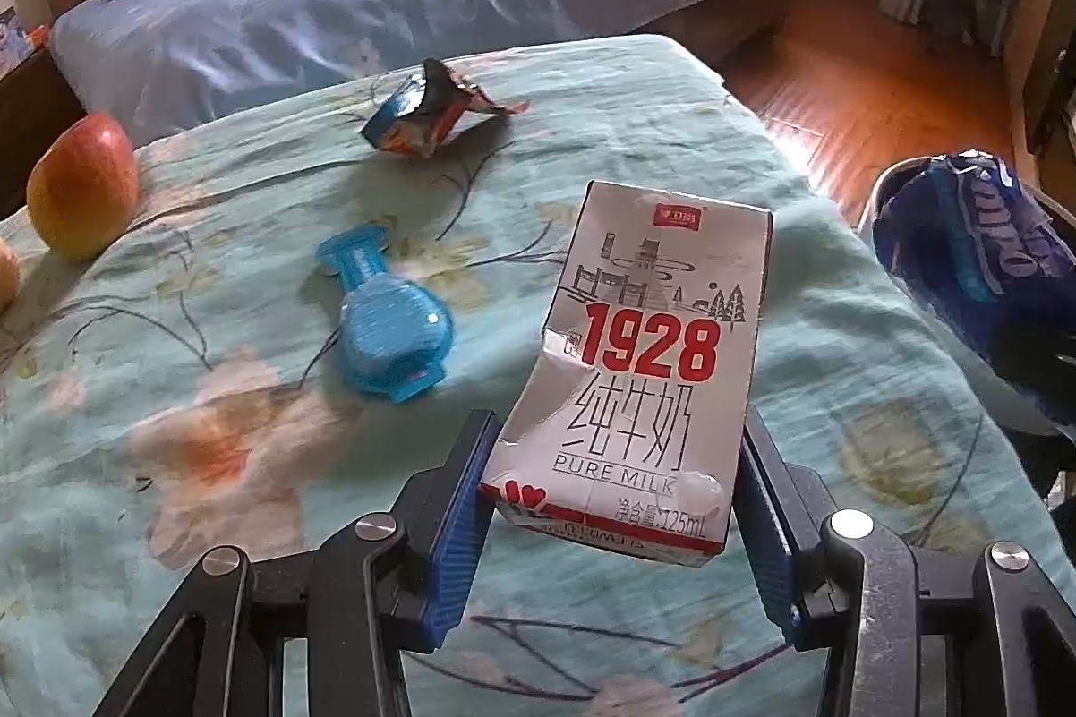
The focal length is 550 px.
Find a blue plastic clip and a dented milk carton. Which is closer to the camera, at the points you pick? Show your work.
Blue plastic clip: pixel (394, 339), depth: about 18.0 cm
Dented milk carton: pixel (618, 448), depth: about 10.0 cm
Compare the depths: 10.0 < 18.0
Answer: dented milk carton
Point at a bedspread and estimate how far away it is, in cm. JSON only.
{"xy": [156, 404], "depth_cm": 17.2}
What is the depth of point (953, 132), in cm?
128.7
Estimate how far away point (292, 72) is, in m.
0.412
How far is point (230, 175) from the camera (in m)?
0.279
